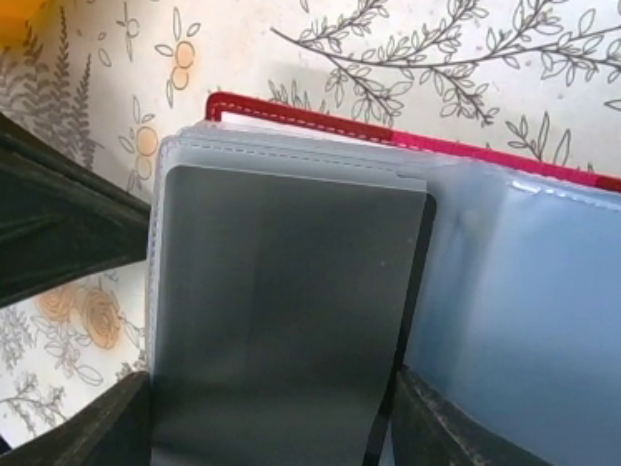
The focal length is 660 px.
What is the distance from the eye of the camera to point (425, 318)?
0.142m

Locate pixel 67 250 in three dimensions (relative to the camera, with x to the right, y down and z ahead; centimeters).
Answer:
(-8.5, 0.6, 22.6)

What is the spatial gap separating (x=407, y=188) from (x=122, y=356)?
0.594 feet

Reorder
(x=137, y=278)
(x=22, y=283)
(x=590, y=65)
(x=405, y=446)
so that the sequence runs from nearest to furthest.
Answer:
(x=405, y=446)
(x=590, y=65)
(x=22, y=283)
(x=137, y=278)

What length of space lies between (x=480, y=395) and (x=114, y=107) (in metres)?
0.185

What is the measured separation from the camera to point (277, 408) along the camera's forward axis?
5.58 inches

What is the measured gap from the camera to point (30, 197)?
0.212 meters

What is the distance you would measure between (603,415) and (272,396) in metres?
0.068

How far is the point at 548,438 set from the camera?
136 millimetres

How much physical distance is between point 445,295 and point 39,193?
141 millimetres

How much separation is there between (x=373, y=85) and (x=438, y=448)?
11.1cm

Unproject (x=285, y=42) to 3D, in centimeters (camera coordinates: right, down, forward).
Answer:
(-0.8, -5.7, 20.2)

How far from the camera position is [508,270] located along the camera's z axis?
135 millimetres

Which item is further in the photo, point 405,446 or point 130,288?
point 130,288

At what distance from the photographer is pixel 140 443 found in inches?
4.69

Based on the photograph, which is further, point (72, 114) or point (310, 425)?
point (72, 114)

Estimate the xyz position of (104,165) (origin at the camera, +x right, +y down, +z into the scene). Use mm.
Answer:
(-84, -27, 266)

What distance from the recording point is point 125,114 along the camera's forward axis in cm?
25.5

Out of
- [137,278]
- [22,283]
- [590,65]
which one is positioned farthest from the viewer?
[137,278]

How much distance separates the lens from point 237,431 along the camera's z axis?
0.467ft

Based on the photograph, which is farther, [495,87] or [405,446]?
[495,87]

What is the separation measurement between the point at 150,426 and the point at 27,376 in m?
0.229

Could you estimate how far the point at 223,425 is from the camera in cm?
14.2
